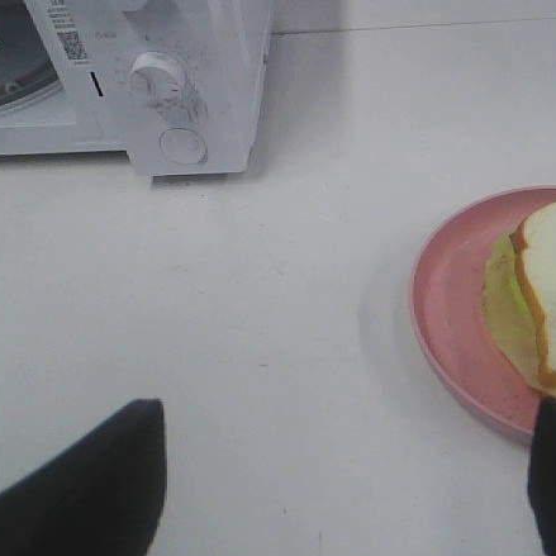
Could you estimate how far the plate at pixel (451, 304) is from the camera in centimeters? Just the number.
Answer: 43.5
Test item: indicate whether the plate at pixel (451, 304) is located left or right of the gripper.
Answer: right
